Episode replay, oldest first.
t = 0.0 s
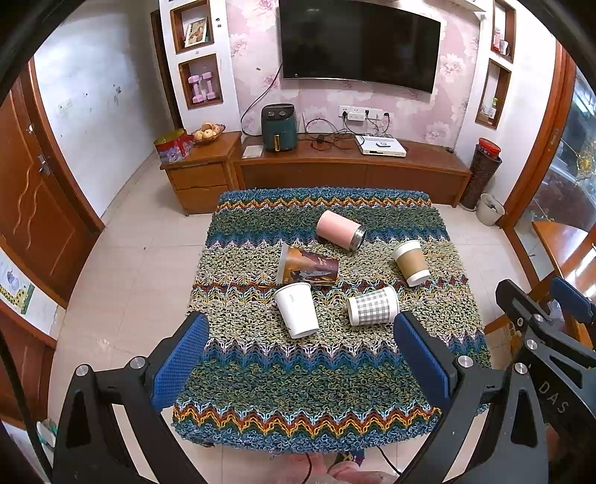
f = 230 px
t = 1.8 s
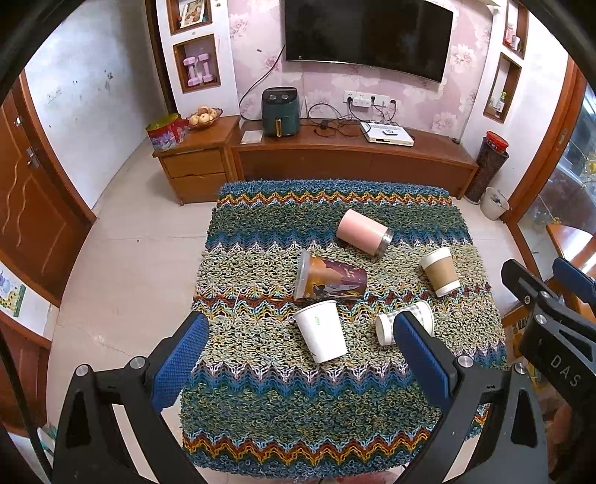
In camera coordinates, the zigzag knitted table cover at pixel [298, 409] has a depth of 29.7 cm.
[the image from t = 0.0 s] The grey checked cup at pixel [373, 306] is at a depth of 37.4 cm.
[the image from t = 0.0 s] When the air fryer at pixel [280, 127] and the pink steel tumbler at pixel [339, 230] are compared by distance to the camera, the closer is the pink steel tumbler.
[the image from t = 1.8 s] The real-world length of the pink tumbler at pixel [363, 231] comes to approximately 10.3 cm.
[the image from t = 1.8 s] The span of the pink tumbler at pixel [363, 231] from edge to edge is 6.4 cm.
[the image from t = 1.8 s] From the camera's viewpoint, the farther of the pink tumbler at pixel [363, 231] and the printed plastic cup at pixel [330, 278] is the pink tumbler.
